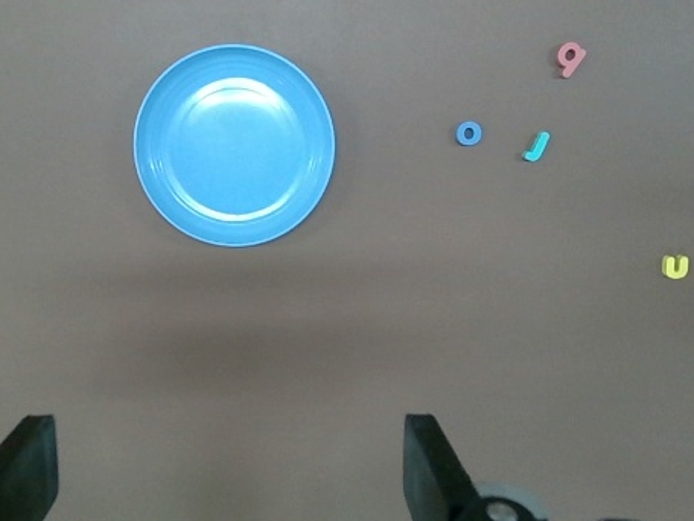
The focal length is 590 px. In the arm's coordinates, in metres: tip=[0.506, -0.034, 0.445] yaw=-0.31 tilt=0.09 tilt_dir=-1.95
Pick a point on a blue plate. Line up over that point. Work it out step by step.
Blue plate: pixel (236, 137)
Spot straight below the gripper: (262, 190)
Offset right in the picture ≈ -0.025 m
Offset up in the picture ≈ 0.054 m
Picture right, in the arm's axes = (cos(yaw), sin(yaw)) = (cos(-0.31), sin(-0.31)) = (0.952, -0.305)
Picture up, in the arm's axes = (-sin(yaw), cos(yaw)) = (0.305, 0.952)
Move = offset right × picture right + offset up × picture up = -0.025 × (0.952, -0.305) + 0.054 × (0.305, 0.952) = (-0.007, 0.059) m
Goal = tip + move = (0.506, -0.034) + (-0.007, 0.059) = (0.499, 0.025) m
Distance to move = √((-0.007)² + 0.059²) = 0.059 m
Lined up already (within 0.02 m)? 0.059 ≥ 0.02, so no
